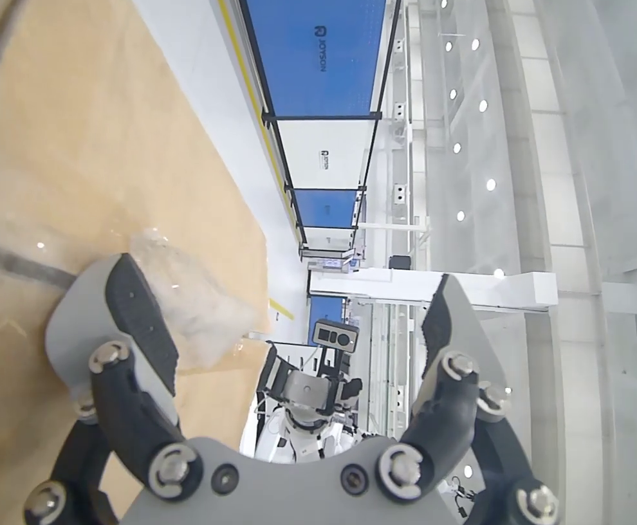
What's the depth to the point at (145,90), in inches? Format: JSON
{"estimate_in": 5.1}
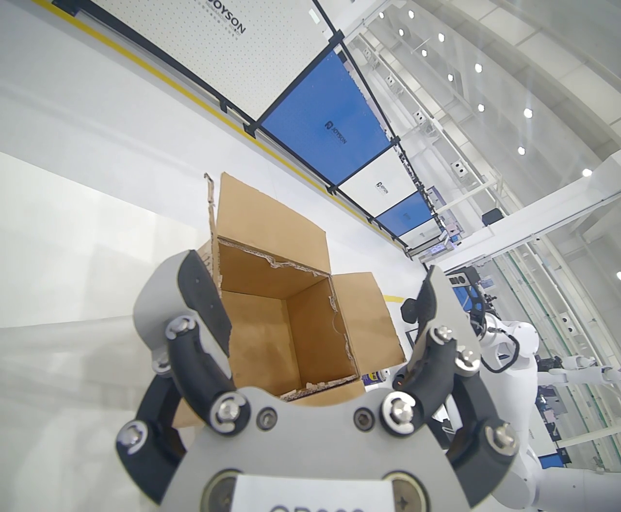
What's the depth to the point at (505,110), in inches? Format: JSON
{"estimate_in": 185.1}
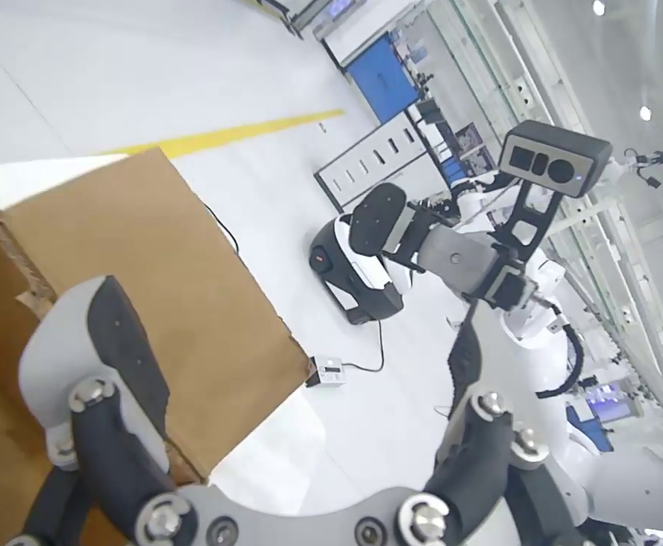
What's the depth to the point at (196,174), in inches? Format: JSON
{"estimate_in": 66.9}
